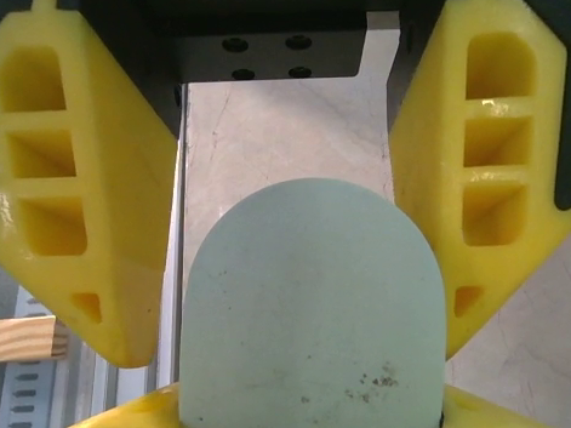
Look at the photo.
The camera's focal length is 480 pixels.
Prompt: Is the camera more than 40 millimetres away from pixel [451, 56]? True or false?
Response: true

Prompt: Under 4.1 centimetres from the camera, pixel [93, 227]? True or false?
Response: false

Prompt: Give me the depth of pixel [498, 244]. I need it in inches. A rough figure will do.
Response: 3

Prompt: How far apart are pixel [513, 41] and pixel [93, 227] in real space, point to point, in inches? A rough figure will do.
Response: 3

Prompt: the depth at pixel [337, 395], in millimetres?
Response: 67

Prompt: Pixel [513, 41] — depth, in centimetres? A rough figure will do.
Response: 7

